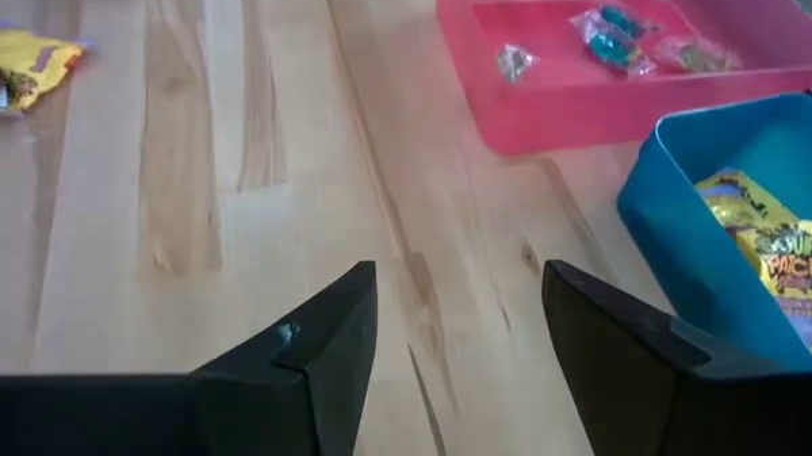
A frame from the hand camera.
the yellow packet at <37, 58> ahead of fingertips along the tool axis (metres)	0.213
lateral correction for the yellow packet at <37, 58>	left
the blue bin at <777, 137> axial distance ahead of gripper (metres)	0.192
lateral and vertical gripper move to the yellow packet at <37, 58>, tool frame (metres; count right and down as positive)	-0.273, -0.047
